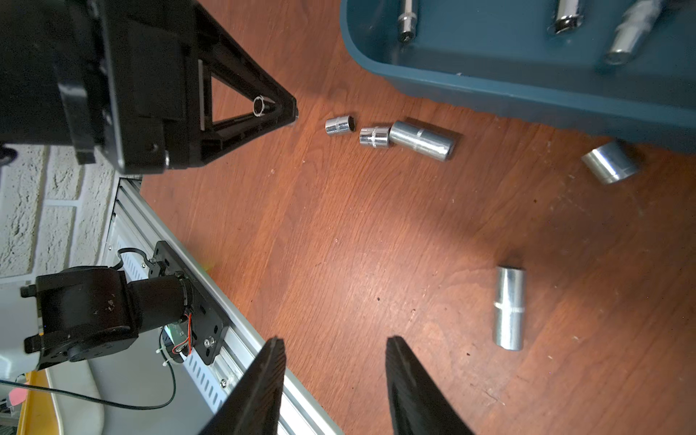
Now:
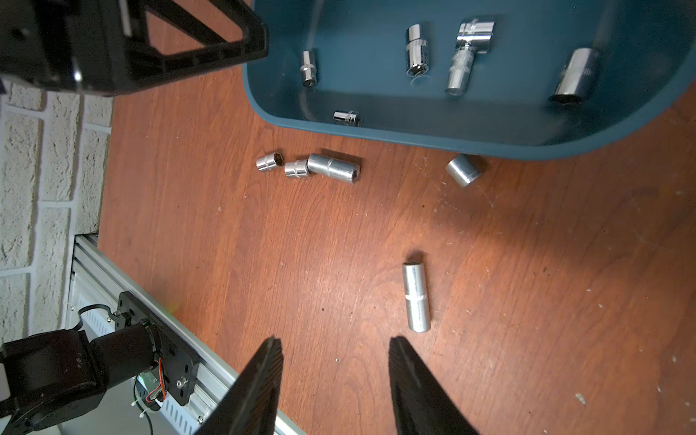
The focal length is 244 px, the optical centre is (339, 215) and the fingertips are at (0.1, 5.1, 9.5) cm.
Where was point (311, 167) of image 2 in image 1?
[393, 135]
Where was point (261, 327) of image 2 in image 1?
[302, 304]
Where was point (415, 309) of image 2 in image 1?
[506, 321]
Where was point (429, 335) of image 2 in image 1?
[514, 355]
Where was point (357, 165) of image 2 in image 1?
[454, 140]
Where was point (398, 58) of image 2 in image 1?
[539, 10]
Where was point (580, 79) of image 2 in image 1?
out of view
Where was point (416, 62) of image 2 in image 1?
[567, 13]
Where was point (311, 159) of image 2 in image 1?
[395, 126]
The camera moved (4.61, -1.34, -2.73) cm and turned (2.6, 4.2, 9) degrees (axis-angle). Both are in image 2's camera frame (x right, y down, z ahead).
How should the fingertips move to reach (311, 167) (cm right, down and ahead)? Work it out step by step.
In image 1: (393, 135)
Lens distortion: small
Corrected for the turn = (393, 135) rotated by (-2.6, -4.2, -9) degrees = (362, 142)
Disparity in x = 362 − 311 = 51 px
Pixels from centre = 362 − 339 = 23 px
Depth = (focal length × move right − pixels from centre × move ahead) ÷ disparity = (244 × 4.61 − 23 × (-2.73)) ÷ 51 = (1124.84 − (-62.79)) ÷ 51 = 1187.63 ÷ 51 = 23.3 cm
Right of the camera ≈ -2.7 cm
Down from the camera ≈ -4.2 cm
From the fingertips = (right, down, depth) − fingertips = (-2.7, -4.2, 23.3) − (0.1, 5.1, 9.5) = (-2.8, -9.3, 13.8) cm
Between the fingers? no
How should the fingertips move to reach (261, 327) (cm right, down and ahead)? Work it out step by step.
In image 1: (302, 304)
Lens distortion: small
Corrected for the turn = (302, 304) rotated by (-2.6, -4.2, -9) degrees = (298, 324)
Disparity in x = 298 − 261 = 37 px
Pixels from centre = 298 − 339 = -41 px
Depth = (focal length × move right − pixels from centre × move ahead) ÷ disparity = (244 × 4.61 − (-41) × (-2.73)) ÷ 37 = (1124.84 − 111.93) ÷ 37 = 1012.91 ÷ 37 = 27.4 cm
Right of the camera ≈ -8.7 cm
Down from the camera ≈ 11.7 cm
From the fingertips = (right, down, depth) − fingertips = (-8.7, 11.7, 27.4) − (0.1, 5.1, 9.5) = (-8.8, 6.6, 17.9) cm
Between the fingers? no
